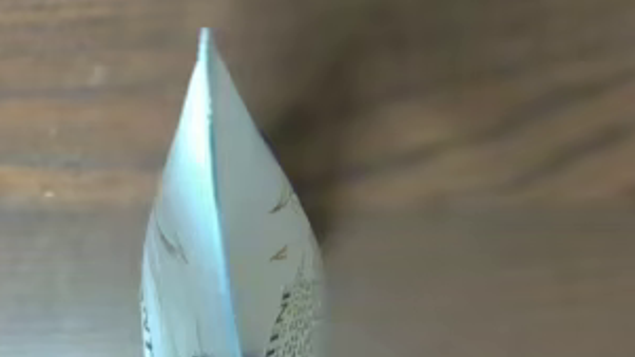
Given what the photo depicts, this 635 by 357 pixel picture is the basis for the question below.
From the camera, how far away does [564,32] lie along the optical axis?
0.929 ft

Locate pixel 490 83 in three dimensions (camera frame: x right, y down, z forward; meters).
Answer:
(0.066, -0.037, 0.279)

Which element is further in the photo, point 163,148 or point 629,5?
point 629,5

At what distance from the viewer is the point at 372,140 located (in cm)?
27.3

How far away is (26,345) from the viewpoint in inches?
10.06

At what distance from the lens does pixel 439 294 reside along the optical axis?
273 millimetres

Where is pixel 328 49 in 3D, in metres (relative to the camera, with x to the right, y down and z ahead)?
(0.003, -0.051, 0.273)

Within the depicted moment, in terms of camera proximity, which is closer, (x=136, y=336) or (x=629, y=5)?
(x=136, y=336)

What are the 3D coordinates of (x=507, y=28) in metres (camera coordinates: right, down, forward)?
(0.074, -0.059, 0.281)

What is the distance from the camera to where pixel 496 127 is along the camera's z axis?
27.8 cm

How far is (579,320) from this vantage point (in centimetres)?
27.8

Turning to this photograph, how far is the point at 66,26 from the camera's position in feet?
0.865

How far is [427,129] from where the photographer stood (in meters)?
0.276

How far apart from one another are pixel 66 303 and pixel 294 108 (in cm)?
11.7

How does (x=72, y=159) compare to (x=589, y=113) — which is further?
(x=589, y=113)

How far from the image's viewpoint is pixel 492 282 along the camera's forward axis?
27.5 cm

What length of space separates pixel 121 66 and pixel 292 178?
0.266 ft

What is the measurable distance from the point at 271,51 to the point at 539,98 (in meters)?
0.106

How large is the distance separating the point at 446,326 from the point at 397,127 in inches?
3.09

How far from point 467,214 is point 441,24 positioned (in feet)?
0.247
